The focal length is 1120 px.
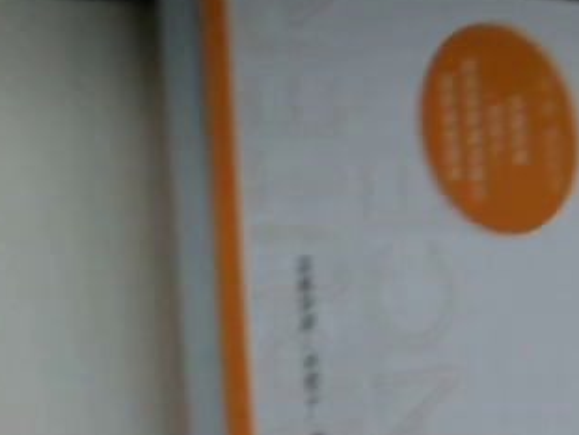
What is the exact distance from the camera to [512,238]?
282 mm

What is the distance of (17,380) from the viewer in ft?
0.835

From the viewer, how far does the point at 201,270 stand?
24.5 cm

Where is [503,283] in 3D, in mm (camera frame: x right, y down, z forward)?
(51, 16, 277)

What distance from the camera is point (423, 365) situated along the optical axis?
26.0 centimetres

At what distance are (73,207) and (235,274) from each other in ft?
0.183

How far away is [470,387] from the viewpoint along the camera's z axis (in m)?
0.266

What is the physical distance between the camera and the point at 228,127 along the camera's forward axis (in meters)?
0.247

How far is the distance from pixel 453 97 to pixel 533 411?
3.07 inches

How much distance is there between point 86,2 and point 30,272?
7.1cm

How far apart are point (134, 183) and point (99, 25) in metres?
0.041

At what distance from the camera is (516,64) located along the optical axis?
29.2cm

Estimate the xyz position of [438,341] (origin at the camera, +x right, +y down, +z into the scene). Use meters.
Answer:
(0.034, 0.029, 0.263)

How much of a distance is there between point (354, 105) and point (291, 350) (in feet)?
0.197

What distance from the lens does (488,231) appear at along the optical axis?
0.911 feet

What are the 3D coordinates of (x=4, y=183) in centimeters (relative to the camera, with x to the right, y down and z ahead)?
(-6.8, -0.9, 26.6)

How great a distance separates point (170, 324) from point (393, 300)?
57mm

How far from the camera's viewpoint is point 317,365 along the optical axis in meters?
0.245
